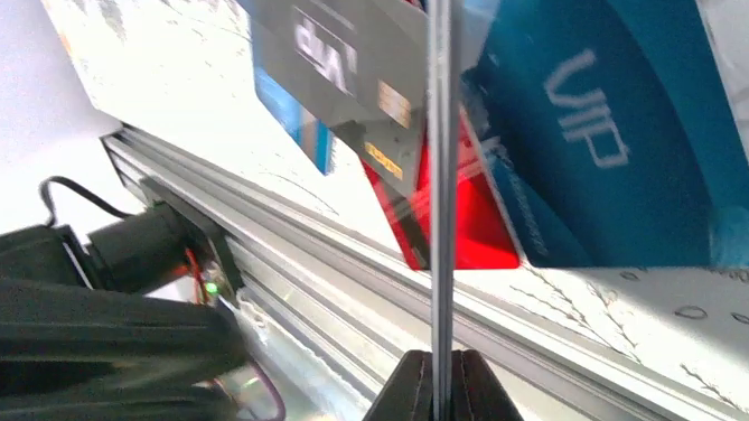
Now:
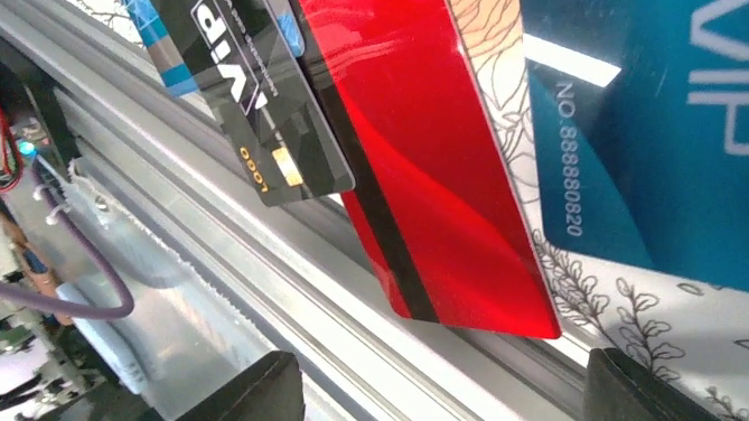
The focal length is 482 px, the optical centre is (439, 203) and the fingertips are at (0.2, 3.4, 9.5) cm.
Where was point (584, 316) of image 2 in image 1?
[579, 322]
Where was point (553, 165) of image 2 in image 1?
[513, 202]
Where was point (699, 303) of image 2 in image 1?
[638, 286]
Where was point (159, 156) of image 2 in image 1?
[296, 273]
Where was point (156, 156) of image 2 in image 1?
[294, 274]
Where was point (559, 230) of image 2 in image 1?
[534, 253]
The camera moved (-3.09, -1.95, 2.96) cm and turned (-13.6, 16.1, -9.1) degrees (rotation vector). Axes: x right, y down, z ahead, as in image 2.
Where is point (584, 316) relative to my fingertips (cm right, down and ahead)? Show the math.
Same point in image 1: (579, 322)
Lens distortion: small
With the camera's turn undone = (579, 322) rotated by (13.6, -16.1, 9.1) degrees = (427, 212)
Parallax in x = 427 − 584 = -157 px
Pixels from centre = 427 − 439 = -12 px
Depth = (focal length × move right − pixels from centre × move ahead) / parallax = (482 × (-3.09) − (-12) × 2.96) / (-157) = (-1489.38 − (-35.52)) / (-157) = -1453.86 / (-157) = 9.3 cm
Right of the camera = (x − centre x) × depth / focal length = (584 − 439) × 9.3 / 482 = 2.8 cm
Down from the camera = (y − centre y) × depth / focal length = (316 − 203) × 9.3 / 482 = 2.2 cm
Offset = (right, down, depth) − fingertips = (2.8, 2.2, 9.3) − (0.2, 3.4, 9.5) = (2.6, -1.2, -0.2) cm
Would the fingertips close on that exact spot? maybe
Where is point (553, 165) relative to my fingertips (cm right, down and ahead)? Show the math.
Same point in image 1: (513, 202)
Lens distortion: small
With the camera's turn undone = (513, 202) rotated by (13.6, -16.1, 9.1) degrees = (385, 86)
Parallax in x = 385 − 553 = -168 px
Pixels from centre = 385 − 439 = -54 px
Depth = (focal length × move right − pixels from centre × move ahead) / parallax = (482 × (-3.09) − (-54) × 2.96) / (-168) = (-1489.38 − (-159.84)) / (-168) = -1329.54 / (-168) = 7.9 cm
Right of the camera = (x − centre x) × depth / focal length = (553 − 439) × 7.9 / 482 = 1.9 cm
Down from the camera = (y − centre y) × depth / focal length = (165 − 203) × 7.9 / 482 = -0.6 cm
Offset = (right, down, depth) − fingertips = (1.9, -0.6, 7.9) − (0.2, 3.4, 9.5) = (1.7, -4.0, -1.6) cm
Would the fingertips close on that exact spot? no
